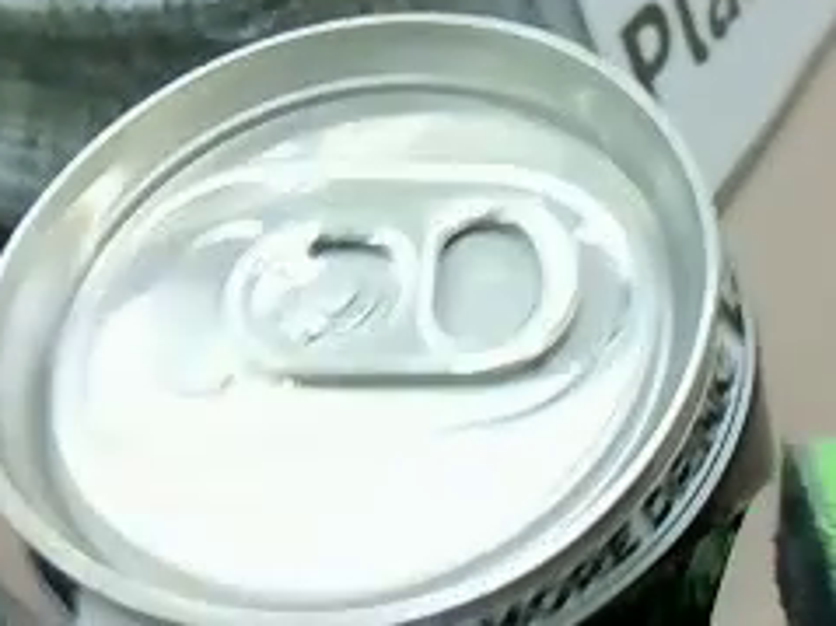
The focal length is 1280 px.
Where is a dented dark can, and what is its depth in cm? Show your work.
Location: (365, 417)
Opposite edges: (74, 616), (714, 229)
Apparent span = √((714 − 74)² + (616 − 229)²) = 748 px
Physical span ≈ 4.9 cm
Distance = focal length × physical span / apparent span = 1280 × 4.9 / 748 = 8.4 cm
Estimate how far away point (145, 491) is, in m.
0.08
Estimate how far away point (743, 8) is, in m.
0.27
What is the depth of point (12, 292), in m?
0.09
